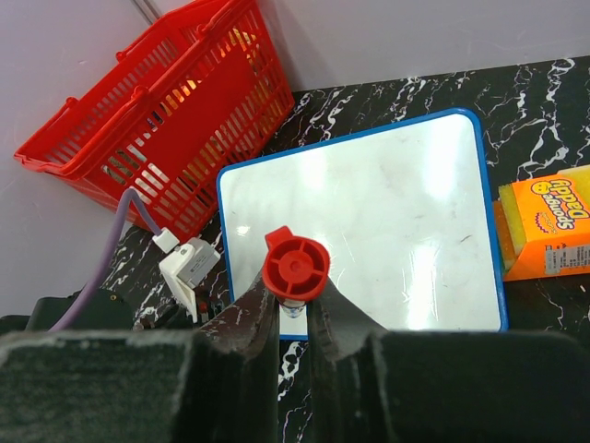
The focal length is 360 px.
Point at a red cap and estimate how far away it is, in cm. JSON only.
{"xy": [296, 268], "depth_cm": 10.0}
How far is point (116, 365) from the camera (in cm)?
3.1
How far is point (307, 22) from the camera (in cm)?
64.7
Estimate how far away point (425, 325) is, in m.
0.332
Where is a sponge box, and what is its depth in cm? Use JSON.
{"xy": [541, 214], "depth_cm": 31.3}
